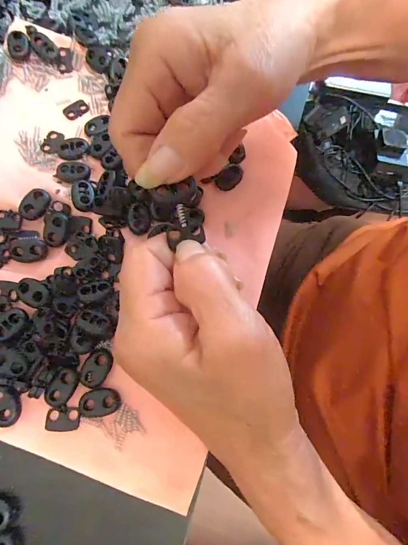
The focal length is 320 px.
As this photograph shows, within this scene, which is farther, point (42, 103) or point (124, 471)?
point (42, 103)

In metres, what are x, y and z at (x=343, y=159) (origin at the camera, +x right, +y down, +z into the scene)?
(0.249, -0.200, 0.574)

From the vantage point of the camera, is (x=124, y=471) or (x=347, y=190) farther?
(x=347, y=190)

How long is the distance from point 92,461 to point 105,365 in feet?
0.160

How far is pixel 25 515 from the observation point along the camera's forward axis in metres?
0.164

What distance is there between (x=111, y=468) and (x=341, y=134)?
1.964 feet

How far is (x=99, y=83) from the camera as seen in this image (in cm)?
24.5

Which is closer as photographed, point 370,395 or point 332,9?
point 332,9

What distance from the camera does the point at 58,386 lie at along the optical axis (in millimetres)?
179

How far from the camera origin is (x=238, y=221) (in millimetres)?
219

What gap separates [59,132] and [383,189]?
20.97 inches

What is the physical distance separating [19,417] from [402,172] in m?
0.628

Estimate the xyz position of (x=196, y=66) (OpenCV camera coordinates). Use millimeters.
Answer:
(-3, -86, 135)

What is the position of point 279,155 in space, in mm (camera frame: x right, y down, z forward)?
(54, -83, 230)

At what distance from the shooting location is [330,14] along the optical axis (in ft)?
0.514

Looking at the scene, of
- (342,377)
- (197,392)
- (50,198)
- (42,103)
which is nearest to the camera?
(197,392)

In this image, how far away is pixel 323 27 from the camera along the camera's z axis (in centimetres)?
15.8

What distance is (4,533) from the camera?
159 mm

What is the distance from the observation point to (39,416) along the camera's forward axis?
0.175 metres

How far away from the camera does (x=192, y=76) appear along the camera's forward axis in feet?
0.450

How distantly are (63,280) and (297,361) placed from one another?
0.210 m

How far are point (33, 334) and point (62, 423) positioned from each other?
51 millimetres

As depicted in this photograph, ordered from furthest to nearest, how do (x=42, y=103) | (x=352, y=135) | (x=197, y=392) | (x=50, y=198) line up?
(x=352, y=135), (x=42, y=103), (x=50, y=198), (x=197, y=392)
